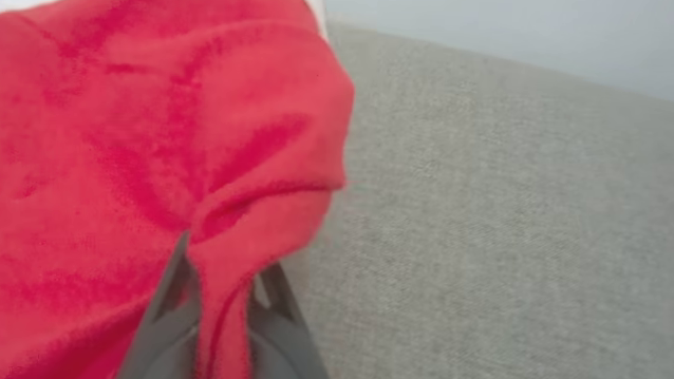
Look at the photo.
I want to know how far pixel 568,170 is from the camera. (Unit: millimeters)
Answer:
It's 241 millimeters away.
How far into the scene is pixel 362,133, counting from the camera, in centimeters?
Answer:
Close to 23.6 centimeters.
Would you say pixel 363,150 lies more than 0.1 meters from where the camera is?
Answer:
yes
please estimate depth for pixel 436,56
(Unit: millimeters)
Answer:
Around 303 millimeters.
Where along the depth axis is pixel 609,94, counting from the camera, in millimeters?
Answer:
It's roughly 301 millimeters from the lens.
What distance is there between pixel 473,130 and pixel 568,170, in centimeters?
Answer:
It comes to 4.3 centimeters.
